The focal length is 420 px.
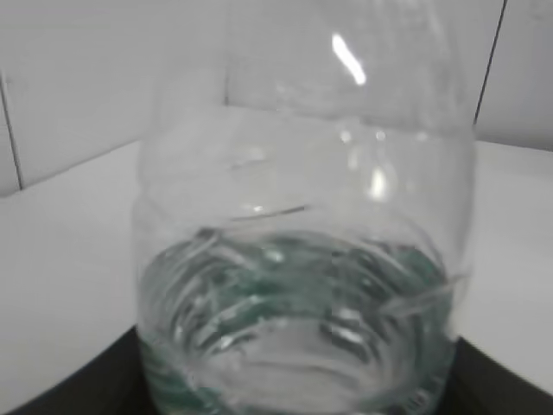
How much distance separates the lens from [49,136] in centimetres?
40.5

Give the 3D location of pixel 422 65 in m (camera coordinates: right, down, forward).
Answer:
(0.211, -0.186, 0.621)

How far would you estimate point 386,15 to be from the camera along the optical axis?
605mm

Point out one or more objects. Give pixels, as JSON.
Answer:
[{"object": "bottle", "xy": [302, 259]}]

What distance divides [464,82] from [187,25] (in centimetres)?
40.8

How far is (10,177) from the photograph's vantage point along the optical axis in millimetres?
374

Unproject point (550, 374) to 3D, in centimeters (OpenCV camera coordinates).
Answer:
(14.3, 9.5, 22.3)

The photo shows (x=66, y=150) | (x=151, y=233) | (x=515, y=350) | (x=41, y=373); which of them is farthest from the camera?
(x=66, y=150)

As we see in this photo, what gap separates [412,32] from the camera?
61.5 centimetres

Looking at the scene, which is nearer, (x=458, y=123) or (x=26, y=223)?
(x=26, y=223)

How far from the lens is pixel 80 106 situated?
1.422 ft

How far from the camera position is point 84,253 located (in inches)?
11.52

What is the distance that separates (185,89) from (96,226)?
26.7 centimetres

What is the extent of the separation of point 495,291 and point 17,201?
0.367 metres

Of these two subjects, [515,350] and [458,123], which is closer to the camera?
[515,350]

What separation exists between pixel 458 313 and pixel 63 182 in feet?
1.114

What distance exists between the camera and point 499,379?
7.5 centimetres

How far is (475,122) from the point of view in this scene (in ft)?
2.167
